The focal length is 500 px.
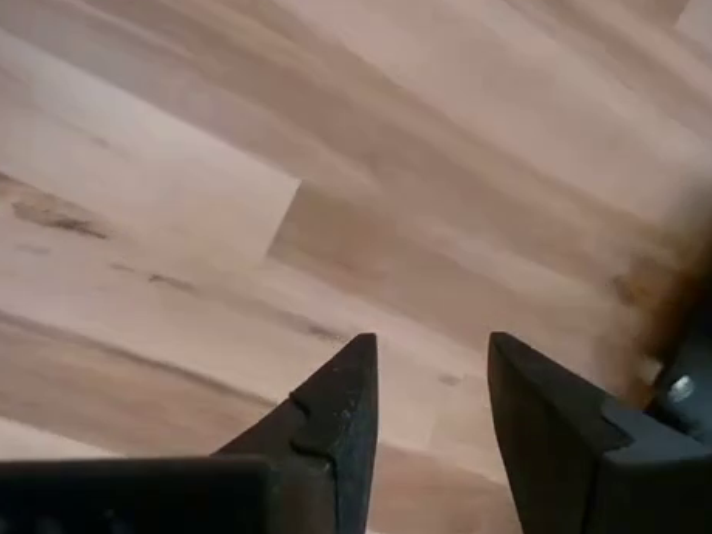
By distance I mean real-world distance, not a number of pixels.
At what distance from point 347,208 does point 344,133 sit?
0.029m

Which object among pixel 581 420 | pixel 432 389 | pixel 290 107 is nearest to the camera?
pixel 581 420

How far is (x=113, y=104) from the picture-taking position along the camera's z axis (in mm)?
184

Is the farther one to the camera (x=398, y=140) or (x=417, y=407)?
(x=417, y=407)

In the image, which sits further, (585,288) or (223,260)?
(585,288)

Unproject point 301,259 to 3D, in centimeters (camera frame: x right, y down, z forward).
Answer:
(-2.2, -0.3, 20.5)

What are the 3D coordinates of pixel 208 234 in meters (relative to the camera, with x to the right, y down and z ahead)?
(-0.057, -0.013, 0.198)

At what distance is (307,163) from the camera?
0.198 m

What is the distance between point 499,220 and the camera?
0.214 meters

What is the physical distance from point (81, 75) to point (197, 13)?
0.150 feet

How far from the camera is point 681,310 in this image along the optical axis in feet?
0.778

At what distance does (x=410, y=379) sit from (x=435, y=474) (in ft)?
0.166

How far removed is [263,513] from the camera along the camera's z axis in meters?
0.036

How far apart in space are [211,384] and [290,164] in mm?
95

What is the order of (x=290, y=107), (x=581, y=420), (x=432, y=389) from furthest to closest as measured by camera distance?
(x=432, y=389) > (x=290, y=107) > (x=581, y=420)

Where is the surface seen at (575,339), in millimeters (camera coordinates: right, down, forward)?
(104, 35, 232)

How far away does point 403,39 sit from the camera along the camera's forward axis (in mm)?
194

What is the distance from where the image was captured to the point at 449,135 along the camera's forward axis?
0.669 feet

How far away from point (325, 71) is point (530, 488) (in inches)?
6.38

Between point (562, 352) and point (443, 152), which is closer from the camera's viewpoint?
point (443, 152)

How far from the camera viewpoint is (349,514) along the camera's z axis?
6.5 cm

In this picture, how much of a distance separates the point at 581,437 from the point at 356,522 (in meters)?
0.034

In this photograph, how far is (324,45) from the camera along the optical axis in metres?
0.190
